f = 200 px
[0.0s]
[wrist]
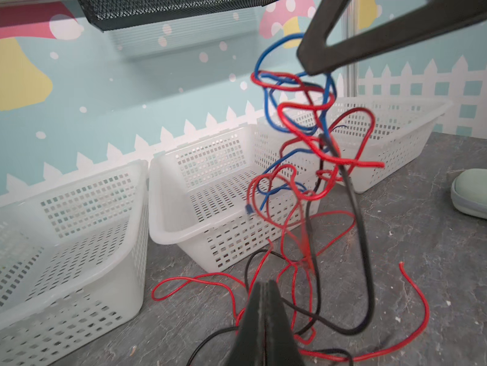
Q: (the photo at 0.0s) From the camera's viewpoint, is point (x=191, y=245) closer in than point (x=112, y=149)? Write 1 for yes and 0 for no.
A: 1
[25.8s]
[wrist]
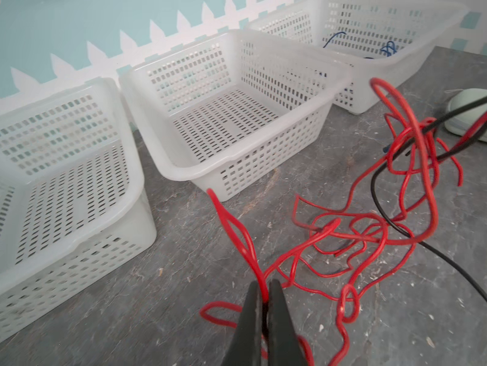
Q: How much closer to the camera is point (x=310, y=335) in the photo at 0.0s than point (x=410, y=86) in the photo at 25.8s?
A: 16.3 cm.
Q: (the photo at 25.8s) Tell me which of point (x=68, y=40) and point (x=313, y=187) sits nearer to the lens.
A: Point (x=313, y=187).
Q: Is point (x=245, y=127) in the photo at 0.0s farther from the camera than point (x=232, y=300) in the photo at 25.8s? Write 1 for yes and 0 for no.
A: 1
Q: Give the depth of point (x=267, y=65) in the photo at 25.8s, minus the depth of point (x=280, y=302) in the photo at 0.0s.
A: 30.5 cm.
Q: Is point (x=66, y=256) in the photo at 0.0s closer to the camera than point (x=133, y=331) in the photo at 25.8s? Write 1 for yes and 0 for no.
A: 0
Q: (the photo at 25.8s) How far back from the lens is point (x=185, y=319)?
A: 22.2 cm.
